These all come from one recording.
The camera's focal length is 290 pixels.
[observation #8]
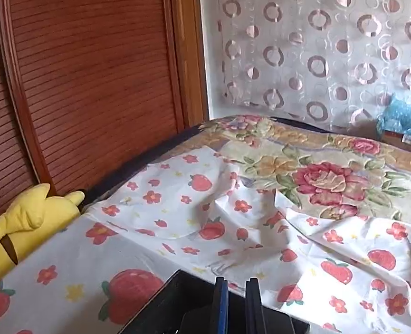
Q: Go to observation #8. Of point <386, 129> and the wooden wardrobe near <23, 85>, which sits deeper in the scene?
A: Point <386, 129>.
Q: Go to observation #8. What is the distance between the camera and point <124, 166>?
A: 1099 mm.
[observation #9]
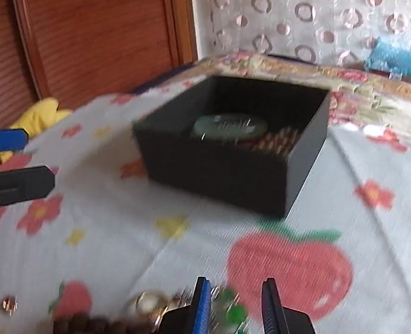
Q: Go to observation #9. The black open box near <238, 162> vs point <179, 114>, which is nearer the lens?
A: The black open box near <238, 162>.
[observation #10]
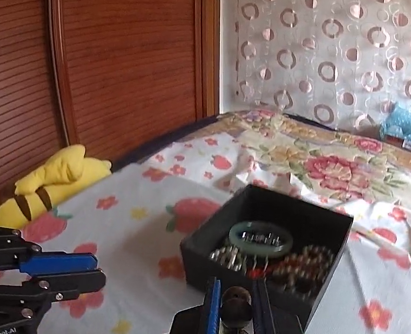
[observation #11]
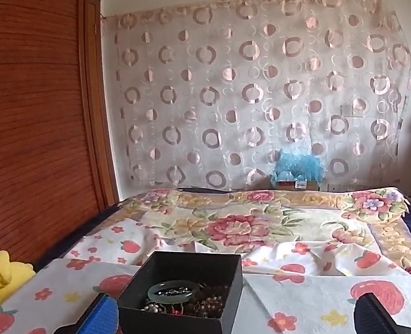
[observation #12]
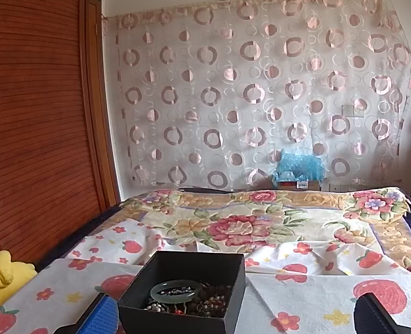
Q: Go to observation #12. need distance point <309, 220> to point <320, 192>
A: 277 mm.
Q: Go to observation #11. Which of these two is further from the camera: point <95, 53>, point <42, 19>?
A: Point <95, 53>.
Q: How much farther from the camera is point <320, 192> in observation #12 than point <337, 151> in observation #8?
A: 273 mm.
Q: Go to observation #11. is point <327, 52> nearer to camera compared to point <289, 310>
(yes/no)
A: No.
